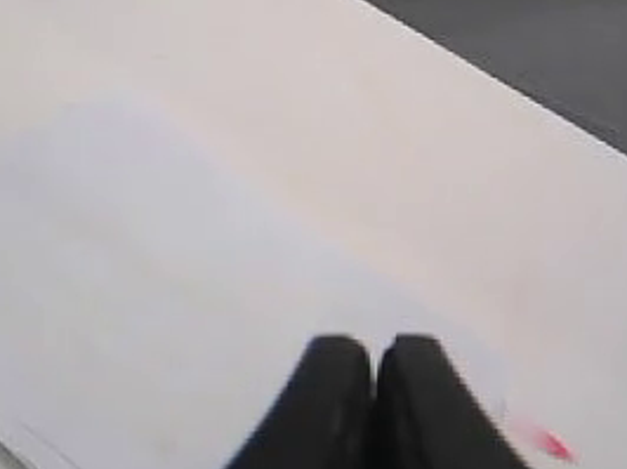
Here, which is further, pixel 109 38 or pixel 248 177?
pixel 109 38

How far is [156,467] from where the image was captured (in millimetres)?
527

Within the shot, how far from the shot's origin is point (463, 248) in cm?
70.3

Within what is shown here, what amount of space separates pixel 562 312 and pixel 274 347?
0.602 feet

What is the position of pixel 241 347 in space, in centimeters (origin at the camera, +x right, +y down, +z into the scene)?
(-3.6, 5.7, 59.3)

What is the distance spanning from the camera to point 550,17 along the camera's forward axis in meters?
1.132

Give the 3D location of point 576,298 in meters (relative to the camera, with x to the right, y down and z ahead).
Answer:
(0.157, 0.038, 0.693)

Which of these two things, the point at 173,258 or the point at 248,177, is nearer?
the point at 173,258

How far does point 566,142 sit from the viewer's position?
0.826 metres

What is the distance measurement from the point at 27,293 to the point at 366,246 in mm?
198

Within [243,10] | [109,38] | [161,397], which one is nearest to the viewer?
[161,397]

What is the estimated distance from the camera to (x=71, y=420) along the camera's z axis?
0.535 meters

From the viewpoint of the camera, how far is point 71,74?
2.441 ft

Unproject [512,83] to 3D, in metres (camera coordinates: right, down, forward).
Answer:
(0.208, -0.157, 1.198)

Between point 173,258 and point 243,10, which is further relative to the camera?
point 243,10

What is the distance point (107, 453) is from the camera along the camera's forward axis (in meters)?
0.527

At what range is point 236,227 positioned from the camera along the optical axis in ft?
2.181

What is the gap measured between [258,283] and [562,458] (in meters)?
0.182

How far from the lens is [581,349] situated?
657 mm

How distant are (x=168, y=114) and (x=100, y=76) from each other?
55mm

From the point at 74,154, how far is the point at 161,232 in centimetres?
8.1

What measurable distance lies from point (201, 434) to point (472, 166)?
0.310 metres

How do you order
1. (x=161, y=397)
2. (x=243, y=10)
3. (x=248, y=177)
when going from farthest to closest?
(x=243, y=10)
(x=248, y=177)
(x=161, y=397)
